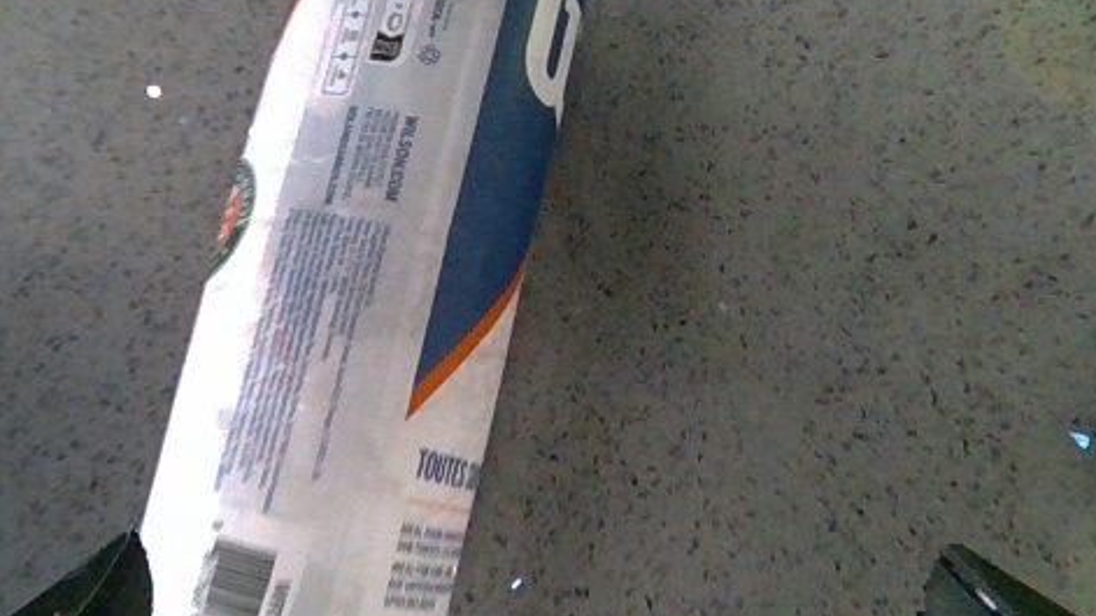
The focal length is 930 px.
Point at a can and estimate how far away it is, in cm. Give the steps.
Pixel: (375, 303)
Opposite edges: (210, 276), (509, 347)
Size in the image = √((509 − 210)² + (347 − 276)²) = 307 px
Physical size ≈ 7.0 cm
Distance from the camera = focal length × physical size / size in the image = 930 × 7.0 / 307 = 21.2 cm
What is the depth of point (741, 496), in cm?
23.5
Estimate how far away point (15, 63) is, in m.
0.327
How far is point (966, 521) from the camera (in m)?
0.221
